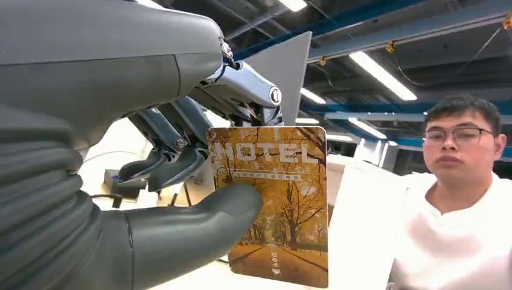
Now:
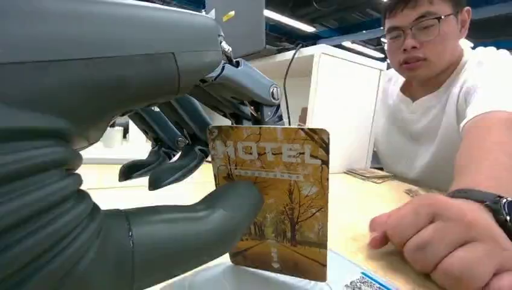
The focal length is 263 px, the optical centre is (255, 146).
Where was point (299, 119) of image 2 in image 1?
hidden
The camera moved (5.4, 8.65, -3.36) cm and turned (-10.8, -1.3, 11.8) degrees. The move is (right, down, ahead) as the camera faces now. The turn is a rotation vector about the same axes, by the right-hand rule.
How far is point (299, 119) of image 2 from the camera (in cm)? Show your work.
Match in image 1: hidden, so can't triangulate
Estimated depth ≈ 75.7 cm
